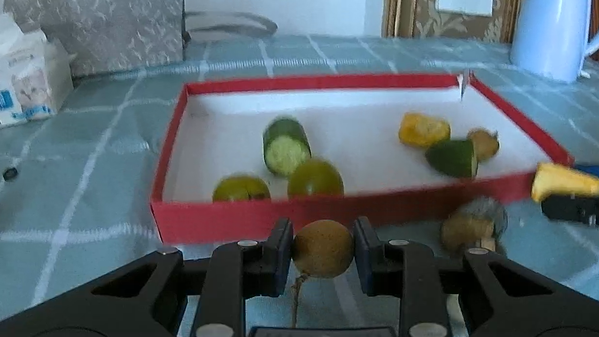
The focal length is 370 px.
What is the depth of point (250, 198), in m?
0.20
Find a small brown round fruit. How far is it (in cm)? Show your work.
Pixel: (324, 248)
Endpoints: (321, 277), (326, 220)
Apparent size = sqrt((326 - 321)^2 + (277 - 220)^2) = 57 px
Actual size ≈ 2.1 cm
Depth = focal length * actual size / apparent size = 370 * 2.1 / 57 = 13.6 cm
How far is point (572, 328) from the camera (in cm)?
5.2
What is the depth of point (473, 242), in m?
0.18
